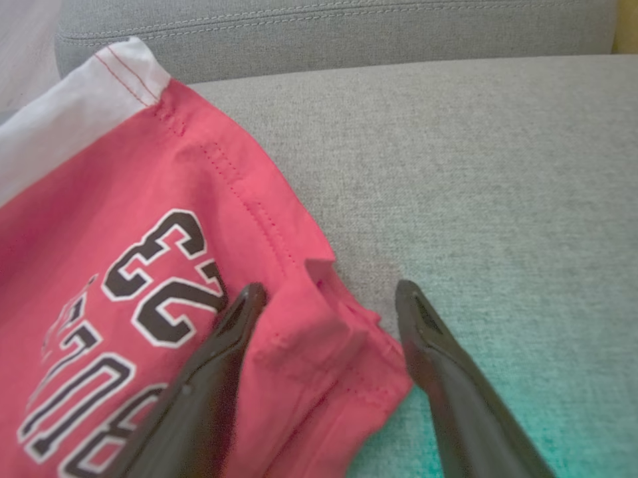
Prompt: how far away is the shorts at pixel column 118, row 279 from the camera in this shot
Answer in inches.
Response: ~3.8 inches.

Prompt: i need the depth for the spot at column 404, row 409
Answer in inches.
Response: ~3.3 inches.

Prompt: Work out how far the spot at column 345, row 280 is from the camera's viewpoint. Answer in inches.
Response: ~4.2 inches.

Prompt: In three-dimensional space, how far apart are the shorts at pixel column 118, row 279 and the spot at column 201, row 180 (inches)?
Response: ~1.7 inches.

